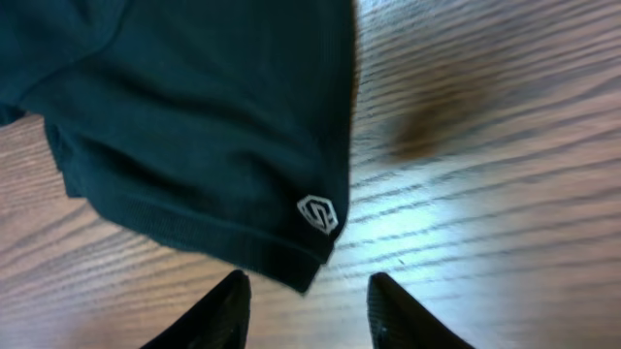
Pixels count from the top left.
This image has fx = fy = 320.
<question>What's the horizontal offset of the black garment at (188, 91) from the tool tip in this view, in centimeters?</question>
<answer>left by 4.9 centimeters</answer>
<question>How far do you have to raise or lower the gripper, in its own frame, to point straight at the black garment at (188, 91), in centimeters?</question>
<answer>up by 4.8 centimeters</answer>
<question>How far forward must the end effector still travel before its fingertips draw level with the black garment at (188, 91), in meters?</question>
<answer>0.058 meters</answer>
